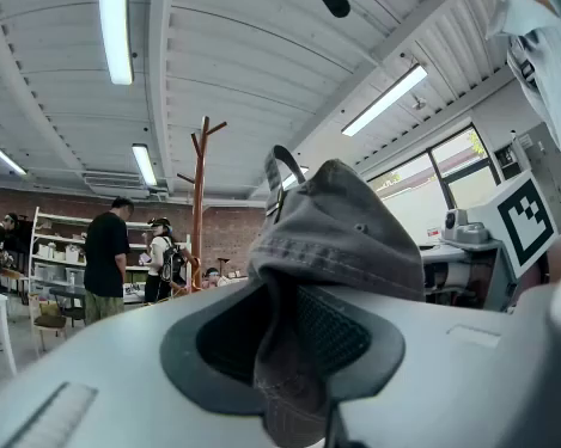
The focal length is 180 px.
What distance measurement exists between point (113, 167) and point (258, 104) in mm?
3032

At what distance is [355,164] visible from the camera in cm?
365.0

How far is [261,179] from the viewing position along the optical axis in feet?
12.672

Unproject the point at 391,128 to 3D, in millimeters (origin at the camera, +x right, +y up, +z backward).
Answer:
(1886, 1533, -2466)

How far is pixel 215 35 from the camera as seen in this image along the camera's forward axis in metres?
0.967

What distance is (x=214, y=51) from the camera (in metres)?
1.122

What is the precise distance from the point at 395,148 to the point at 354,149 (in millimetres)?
790

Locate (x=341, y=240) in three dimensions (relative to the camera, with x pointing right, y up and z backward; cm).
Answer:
(3.4, -1.0, -10.1)

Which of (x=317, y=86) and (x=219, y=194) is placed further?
(x=219, y=194)

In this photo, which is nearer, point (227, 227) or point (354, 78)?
point (354, 78)

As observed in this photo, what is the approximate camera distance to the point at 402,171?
3.165 meters

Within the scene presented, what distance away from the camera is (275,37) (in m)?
1.061

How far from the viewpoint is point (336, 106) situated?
1.795 metres

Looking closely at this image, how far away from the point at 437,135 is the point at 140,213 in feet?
19.658

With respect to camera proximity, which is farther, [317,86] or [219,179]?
[219,179]

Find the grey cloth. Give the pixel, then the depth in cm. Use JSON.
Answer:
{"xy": [325, 276], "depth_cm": 9.7}

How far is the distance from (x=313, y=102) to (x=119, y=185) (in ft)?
12.629

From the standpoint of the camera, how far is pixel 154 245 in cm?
157.8
